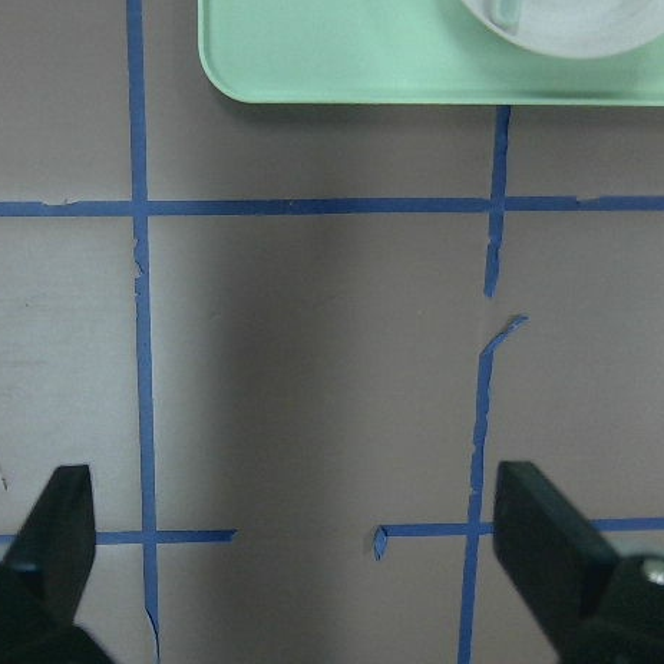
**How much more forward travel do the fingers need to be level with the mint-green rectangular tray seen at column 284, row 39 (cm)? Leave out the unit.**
30.1

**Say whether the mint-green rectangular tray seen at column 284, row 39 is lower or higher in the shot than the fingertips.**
higher

